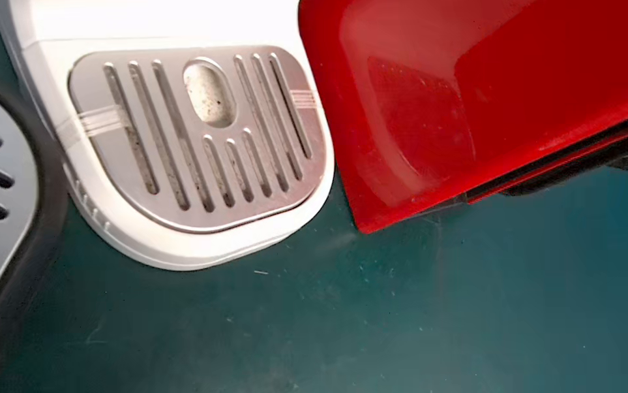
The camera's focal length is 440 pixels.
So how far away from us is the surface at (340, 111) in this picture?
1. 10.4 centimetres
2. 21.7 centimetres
2.
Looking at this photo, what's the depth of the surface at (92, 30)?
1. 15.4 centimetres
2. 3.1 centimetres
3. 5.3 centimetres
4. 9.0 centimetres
1.
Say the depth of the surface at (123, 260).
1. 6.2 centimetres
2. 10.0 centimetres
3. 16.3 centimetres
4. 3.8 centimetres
3.
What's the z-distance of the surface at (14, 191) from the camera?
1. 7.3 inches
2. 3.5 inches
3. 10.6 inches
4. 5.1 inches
4.
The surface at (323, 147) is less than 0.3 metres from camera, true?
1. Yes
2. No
1.
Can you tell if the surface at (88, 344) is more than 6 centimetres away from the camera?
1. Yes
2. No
1.
